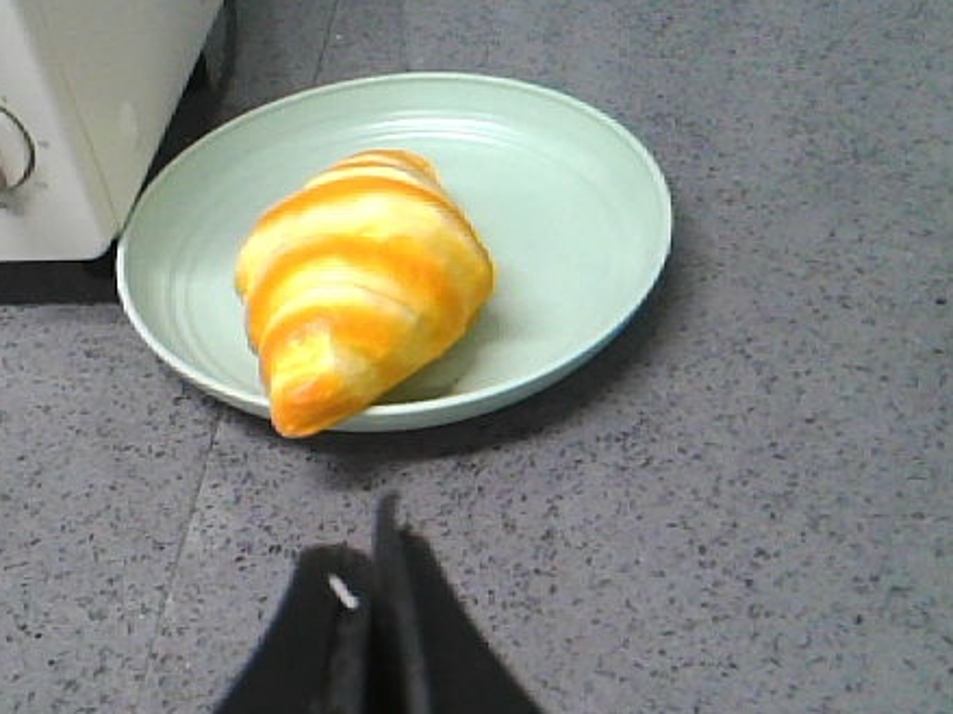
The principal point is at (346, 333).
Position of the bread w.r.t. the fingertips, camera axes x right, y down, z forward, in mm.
(2, -50, 196)
